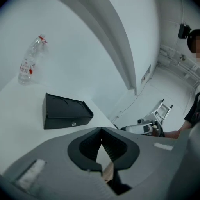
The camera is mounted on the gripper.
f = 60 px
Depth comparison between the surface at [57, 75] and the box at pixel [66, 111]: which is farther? the surface at [57, 75]
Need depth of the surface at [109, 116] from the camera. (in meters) 1.692 m
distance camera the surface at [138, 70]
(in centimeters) 74.7 cm
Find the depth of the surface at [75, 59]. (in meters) 0.381 m
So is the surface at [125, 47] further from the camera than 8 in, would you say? yep
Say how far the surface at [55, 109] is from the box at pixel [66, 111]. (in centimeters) 4.4 cm
